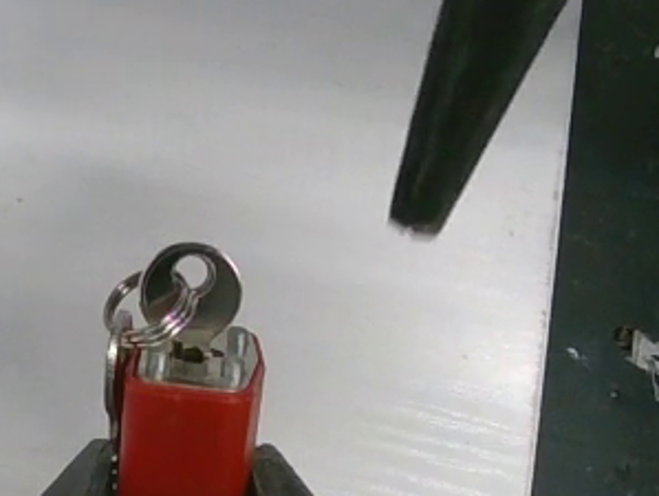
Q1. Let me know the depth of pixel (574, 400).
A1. Maybe 233 mm.

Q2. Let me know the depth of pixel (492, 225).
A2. Maybe 241 mm.

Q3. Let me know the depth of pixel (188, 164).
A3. Maybe 245 mm.

